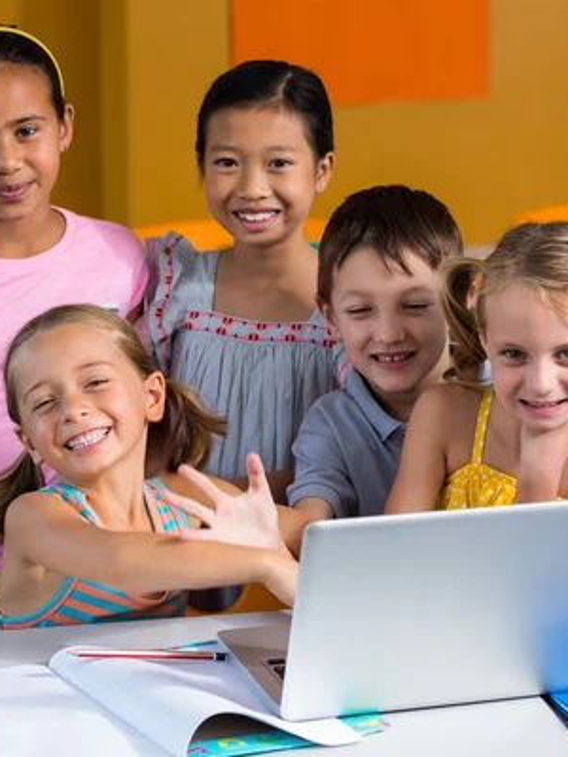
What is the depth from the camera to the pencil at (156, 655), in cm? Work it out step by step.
Edge pixels: (69, 653), (226, 655)
Physical span across the view ≈ 16.7 cm
Span in the image = √((226 - 69)² + (655 - 653)²) = 157 px
Focal length ≈ 2920 px
Distance = focal length · physical span / span in the image = 2920 · 16.7 / 157 = 310.6 cm
